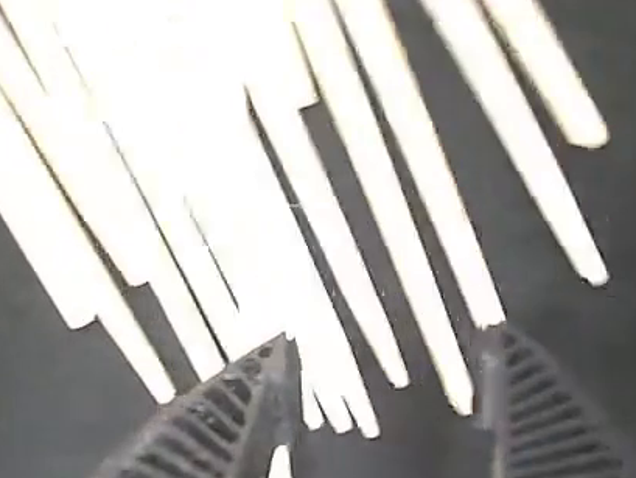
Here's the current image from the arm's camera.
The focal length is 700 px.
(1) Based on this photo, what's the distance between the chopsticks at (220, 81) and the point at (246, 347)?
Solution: 5.7 cm
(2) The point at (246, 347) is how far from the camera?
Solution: 15.6 cm
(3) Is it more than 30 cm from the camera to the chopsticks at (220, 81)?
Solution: no
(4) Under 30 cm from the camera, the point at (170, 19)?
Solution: yes
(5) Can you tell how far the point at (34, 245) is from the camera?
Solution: 15.1 cm
